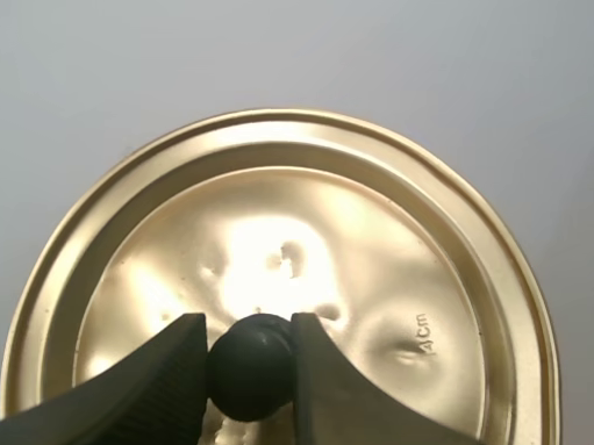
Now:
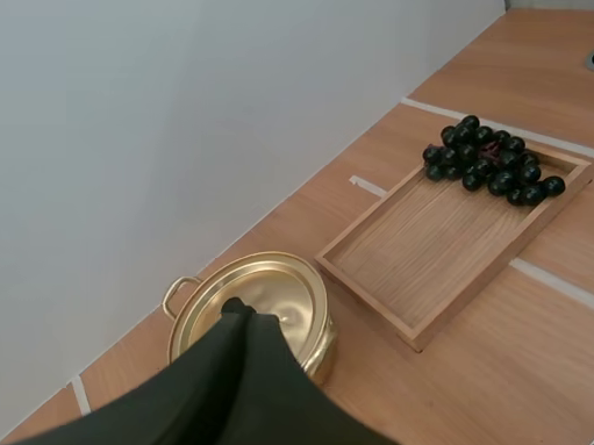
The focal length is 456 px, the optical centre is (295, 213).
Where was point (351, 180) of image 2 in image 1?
out of view
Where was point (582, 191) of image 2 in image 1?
out of view
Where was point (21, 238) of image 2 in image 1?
out of view
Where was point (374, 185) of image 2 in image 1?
out of view
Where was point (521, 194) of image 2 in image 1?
out of view
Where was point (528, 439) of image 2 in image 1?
out of view
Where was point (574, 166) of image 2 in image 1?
out of view
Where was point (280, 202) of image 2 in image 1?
out of view
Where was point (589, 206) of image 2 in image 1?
out of view
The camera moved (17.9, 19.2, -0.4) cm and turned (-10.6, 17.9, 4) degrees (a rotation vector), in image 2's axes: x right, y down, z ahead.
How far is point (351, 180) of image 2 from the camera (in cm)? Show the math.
In image 1: out of view, so can't triangulate
Depth ≈ 62.6 cm
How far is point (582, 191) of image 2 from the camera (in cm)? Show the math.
In image 1: out of view, so can't triangulate
Depth ≈ 46.3 cm
